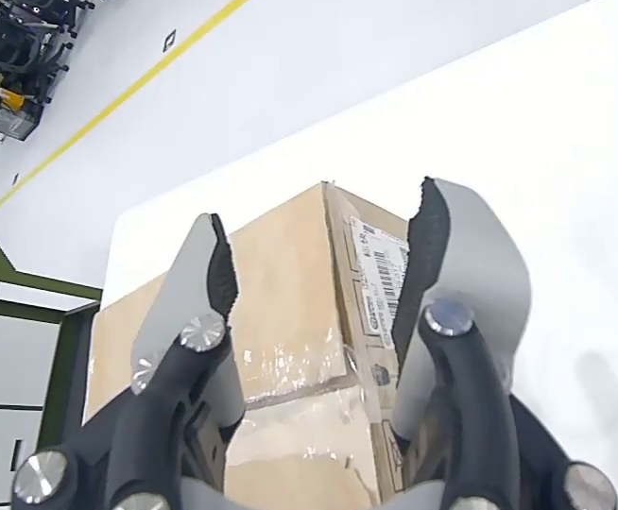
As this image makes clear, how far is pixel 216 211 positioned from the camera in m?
0.657

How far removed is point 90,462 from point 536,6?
132.2 cm

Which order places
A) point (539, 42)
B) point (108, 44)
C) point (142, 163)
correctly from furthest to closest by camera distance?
point (108, 44) → point (142, 163) → point (539, 42)

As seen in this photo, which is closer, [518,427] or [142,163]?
[518,427]

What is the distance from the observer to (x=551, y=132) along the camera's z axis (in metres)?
0.342

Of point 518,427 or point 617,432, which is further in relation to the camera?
point 617,432

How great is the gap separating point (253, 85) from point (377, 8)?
62.4 cm

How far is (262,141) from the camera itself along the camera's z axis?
1.694m

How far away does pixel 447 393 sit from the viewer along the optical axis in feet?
0.253

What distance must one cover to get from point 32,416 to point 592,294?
1933 millimetres

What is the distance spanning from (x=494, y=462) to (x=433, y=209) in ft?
0.194

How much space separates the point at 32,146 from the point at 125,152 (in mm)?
2126

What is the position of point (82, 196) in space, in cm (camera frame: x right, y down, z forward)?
(-142.2, -36.1, 280.8)

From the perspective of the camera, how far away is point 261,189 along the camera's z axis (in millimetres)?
594

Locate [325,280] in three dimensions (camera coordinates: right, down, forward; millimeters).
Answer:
(8, 15, 261)

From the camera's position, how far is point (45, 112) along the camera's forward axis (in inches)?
160.88

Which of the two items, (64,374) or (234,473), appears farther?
(64,374)

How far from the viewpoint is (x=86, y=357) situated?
1196mm

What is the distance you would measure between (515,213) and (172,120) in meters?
2.192

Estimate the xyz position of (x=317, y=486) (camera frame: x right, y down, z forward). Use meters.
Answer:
(0.003, 0.117, 0.233)

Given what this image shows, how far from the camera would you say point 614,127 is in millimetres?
310

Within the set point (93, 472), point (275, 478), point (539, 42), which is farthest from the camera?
point (539, 42)

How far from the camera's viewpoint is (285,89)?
66.21 inches
